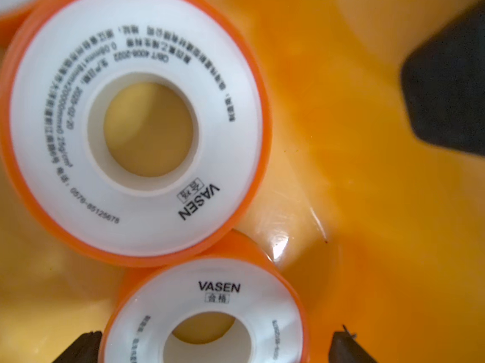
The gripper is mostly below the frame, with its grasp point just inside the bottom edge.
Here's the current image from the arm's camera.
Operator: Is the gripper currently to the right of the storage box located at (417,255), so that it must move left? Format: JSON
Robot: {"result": false}
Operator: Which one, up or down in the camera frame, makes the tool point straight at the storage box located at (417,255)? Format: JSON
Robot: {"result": "up"}
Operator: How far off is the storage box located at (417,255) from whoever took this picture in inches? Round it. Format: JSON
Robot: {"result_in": 3}
